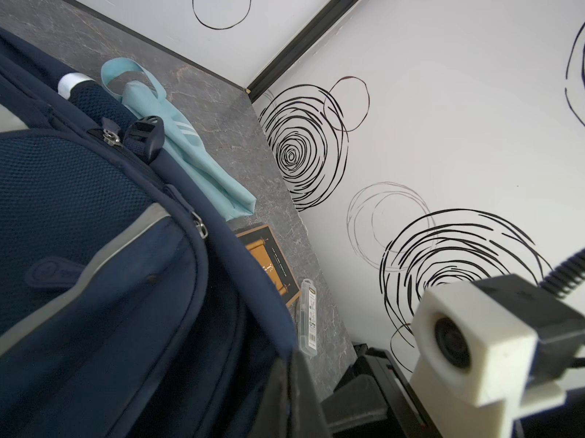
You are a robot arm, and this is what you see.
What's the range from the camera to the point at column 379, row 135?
roughly 0.583 metres

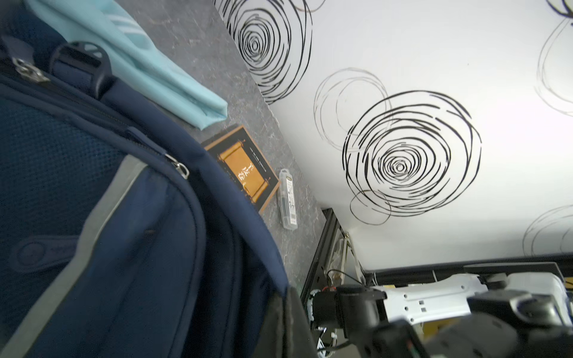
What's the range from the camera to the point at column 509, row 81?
roughly 0.398 metres

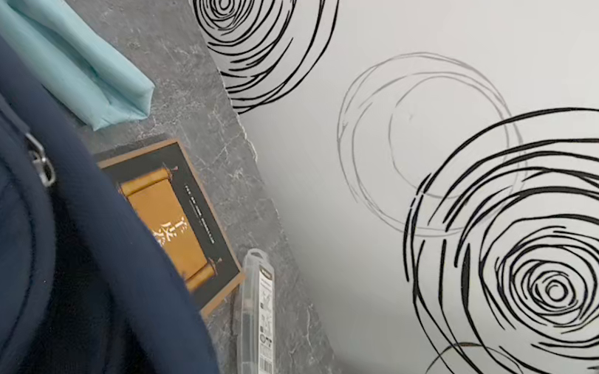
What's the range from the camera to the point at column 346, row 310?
roughly 0.685 metres

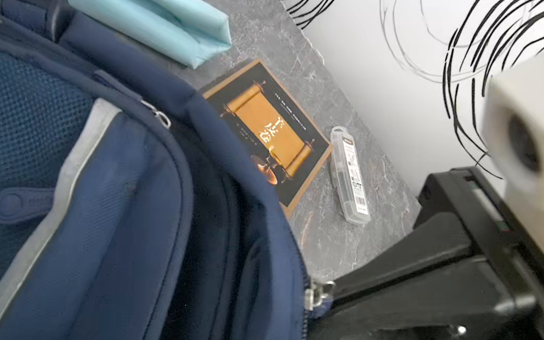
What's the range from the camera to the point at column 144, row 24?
roughly 0.355 metres

